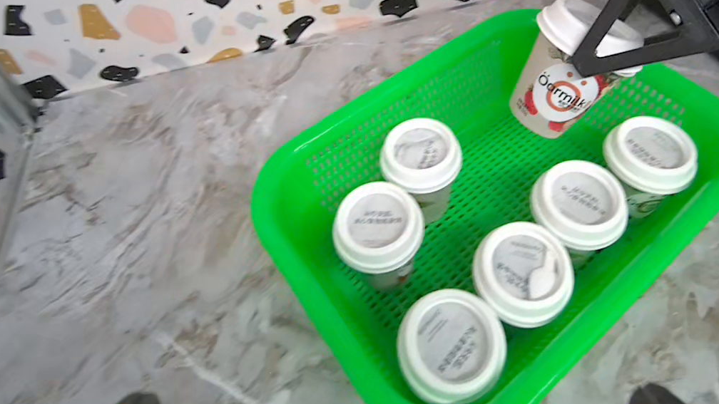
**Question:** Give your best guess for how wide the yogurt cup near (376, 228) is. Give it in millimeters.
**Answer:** About 72 mm, judging by the image.

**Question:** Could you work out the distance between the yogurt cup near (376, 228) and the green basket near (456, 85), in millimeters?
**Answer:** It comes to 186 mm.

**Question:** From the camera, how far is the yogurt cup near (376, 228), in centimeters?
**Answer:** Approximately 38.0 cm.

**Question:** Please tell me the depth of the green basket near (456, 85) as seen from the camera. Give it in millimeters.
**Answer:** Its depth is about 500 mm.

